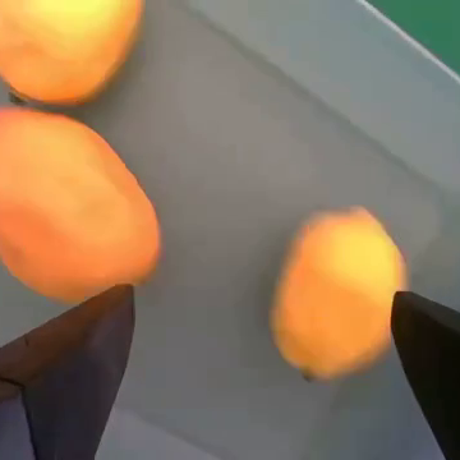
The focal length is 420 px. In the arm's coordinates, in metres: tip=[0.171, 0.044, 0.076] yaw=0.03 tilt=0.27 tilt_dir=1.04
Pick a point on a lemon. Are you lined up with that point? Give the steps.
Lemon: at (337, 294)
Spot straight below the gripper: (225, 248)
Gap right in the picture ≈ 0.036 m
Gap up in the picture ≈ -0.011 m
Picture right, in the arm's axes = (cos(yaw), sin(yaw)) = (cos(0.03), sin(0.03)) = (1.000, 0.030)
Picture up, in the arm's axes = (-sin(yaw), cos(yaw)) = (-0.030, 1.000)
Move = gap right * picture right + gap up * picture up = 0.036 * (1.000, 0.030) + (-0.011) * (-0.030, 1.000) = (0.036, -0.010) m
New position = tip + move = (0.171, 0.044) + (0.036, -0.010) = (0.207, 0.034) m
Length of the move = sqrt(0.036^2 + (-0.010)^2) = 0.037 m
Lined up (within 0.02 m)? 0.037 >= 0.02, so no
